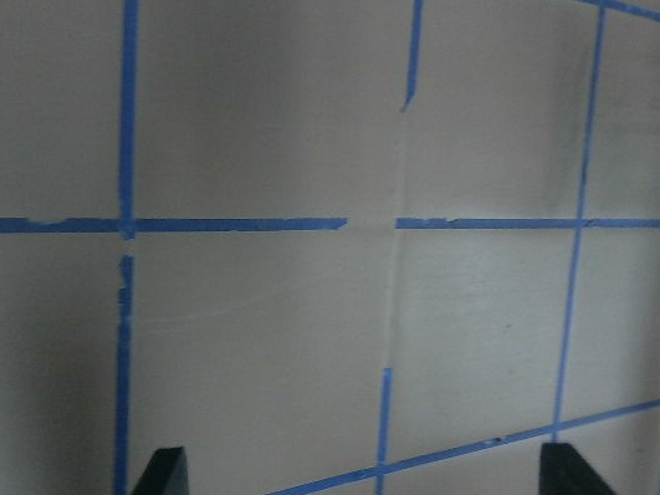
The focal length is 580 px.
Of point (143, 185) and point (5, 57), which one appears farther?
point (143, 185)

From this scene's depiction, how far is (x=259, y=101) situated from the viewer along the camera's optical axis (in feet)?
1.48

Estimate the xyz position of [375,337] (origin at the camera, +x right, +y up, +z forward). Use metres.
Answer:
(0.043, -0.084, 0.536)

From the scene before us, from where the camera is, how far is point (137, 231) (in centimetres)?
41.8

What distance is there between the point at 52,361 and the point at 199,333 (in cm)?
10.6

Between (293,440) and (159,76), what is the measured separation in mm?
321

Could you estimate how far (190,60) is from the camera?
0.42 meters

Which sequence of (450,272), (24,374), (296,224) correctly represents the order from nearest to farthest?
1. (24,374)
2. (296,224)
3. (450,272)

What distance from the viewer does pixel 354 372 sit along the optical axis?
52.9cm

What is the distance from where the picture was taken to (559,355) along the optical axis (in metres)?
0.67

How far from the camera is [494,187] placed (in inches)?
23.03

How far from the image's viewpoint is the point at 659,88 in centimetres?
69.4

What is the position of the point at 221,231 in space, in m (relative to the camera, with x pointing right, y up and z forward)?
(-0.085, 0.012, 0.450)

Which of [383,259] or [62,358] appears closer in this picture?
[62,358]

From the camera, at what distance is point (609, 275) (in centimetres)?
69.3

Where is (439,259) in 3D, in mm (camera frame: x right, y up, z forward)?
(106, -11, 562)

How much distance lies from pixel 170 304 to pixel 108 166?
112mm

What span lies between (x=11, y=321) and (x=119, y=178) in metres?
0.12

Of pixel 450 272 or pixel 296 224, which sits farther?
pixel 450 272

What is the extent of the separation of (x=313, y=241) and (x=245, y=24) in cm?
18.1

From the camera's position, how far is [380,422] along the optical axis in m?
0.55

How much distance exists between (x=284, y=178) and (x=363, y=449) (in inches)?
10.52

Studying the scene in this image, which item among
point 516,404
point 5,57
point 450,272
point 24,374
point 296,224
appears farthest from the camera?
point 516,404
